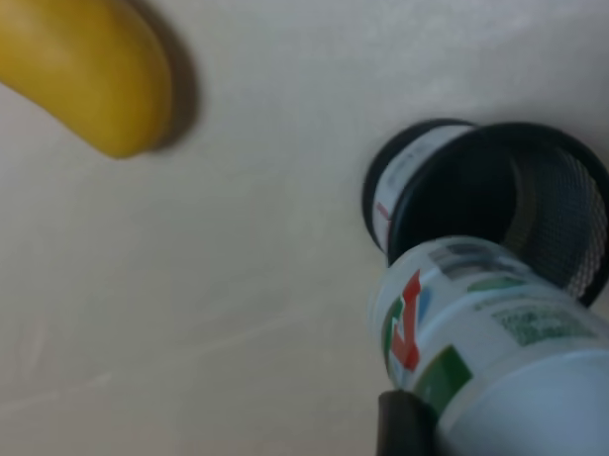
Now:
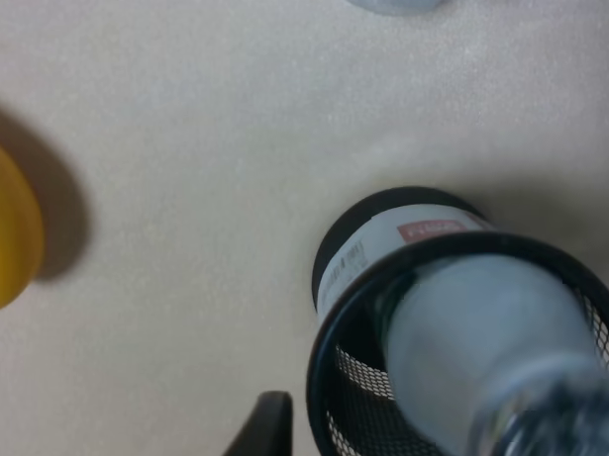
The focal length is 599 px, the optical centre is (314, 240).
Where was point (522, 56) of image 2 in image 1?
[554, 34]
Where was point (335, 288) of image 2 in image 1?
[405, 169]
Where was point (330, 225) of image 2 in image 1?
[387, 140]
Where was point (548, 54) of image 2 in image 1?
[573, 36]
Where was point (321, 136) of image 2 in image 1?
[394, 67]
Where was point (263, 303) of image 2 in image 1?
[323, 196]
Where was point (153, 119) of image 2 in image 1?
[269, 30]
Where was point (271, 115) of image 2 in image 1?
[360, 44]
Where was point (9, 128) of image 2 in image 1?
[154, 16]
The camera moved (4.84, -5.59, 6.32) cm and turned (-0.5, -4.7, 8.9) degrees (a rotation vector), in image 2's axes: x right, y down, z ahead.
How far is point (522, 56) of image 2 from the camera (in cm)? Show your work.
Same point in image 1: (554, 34)
Lens distortion: small
With the camera's turn undone = (554, 34) rotated by (0.5, 4.7, -8.9) degrees = (577, -19)
Disparity in y = -19 - 56 = -75 px
Pixels from centre = -19 - 240 = -259 px
Depth = (focal length · move down - pixels from centre · move ahead) / disparity = (599 · (-5.59) - (-259) · 6.32) / (-75) = (-3348.41 - (-1636.88)) / (-75) = -1711.53 / (-75) = 22.8 cm
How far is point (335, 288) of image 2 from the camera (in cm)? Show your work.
Same point in image 1: (405, 169)
Lens distortion: small
With the camera's turn undone = (405, 169) rotated by (0.5, 4.7, -8.9) degrees = (443, 145)
Disparity in y = 145 - 288 = -143 px
Pixels from centre = 145 - 240 = -95 px
Depth = (focal length · move down - pixels from centre · move ahead) / disparity = (599 · (-5.59) - (-95) · 6.32) / (-143) = (-3348.41 - (-600.4)) / (-143) = -2748.01 / (-143) = 19.2 cm
